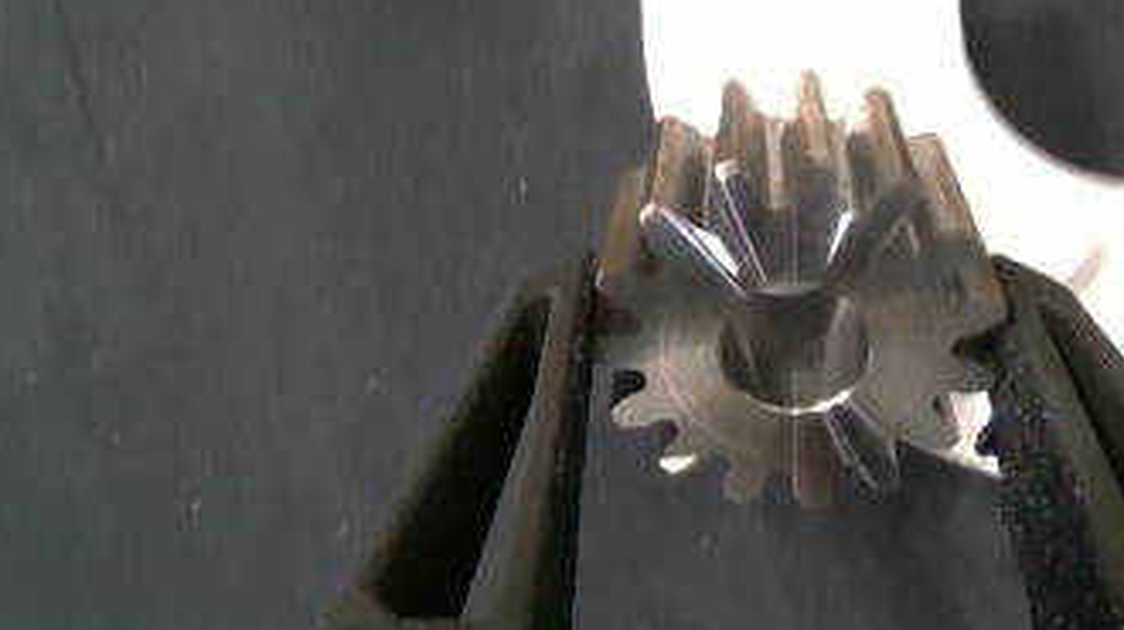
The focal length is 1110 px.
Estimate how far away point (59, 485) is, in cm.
18.6
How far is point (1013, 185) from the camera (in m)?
0.154
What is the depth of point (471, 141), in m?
0.169
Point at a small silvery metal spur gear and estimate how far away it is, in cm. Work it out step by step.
Location: (802, 291)
Opposite edges: (601, 291), (999, 291)
Size in the image = 999 - 601 = 398 px
Physical size: about 4.0 cm
Distance = focal length * physical size / size in the image = 1110 * 4.0 / 398 = 11.2 cm
